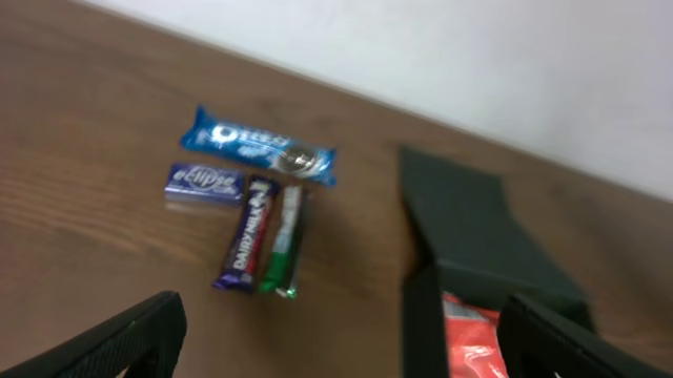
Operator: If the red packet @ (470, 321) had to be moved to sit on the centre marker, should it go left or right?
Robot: Left
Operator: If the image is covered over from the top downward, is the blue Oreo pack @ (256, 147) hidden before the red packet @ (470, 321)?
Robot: Yes
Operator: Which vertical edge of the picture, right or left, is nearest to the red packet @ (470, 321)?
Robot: Right
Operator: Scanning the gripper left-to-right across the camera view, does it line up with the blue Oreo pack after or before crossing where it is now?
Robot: Before
